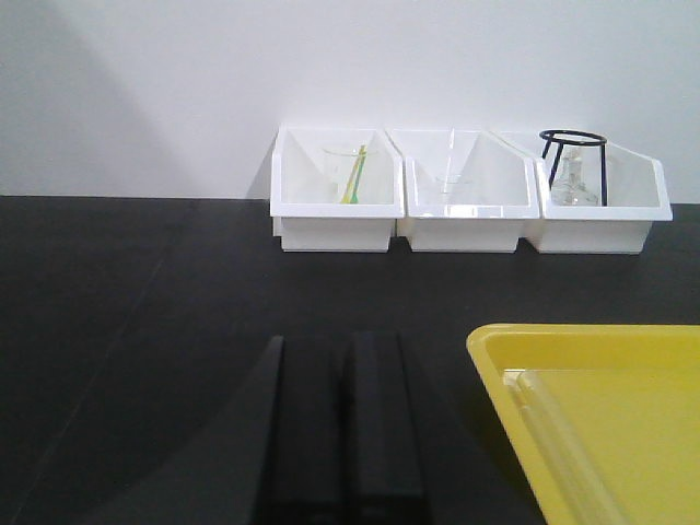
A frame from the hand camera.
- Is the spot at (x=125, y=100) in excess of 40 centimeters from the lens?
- yes
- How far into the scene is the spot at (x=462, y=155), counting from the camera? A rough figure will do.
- roughly 83 centimeters
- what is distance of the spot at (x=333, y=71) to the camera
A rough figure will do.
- roughly 78 centimeters
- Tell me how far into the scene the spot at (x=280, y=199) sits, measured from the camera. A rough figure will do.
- roughly 62 centimeters
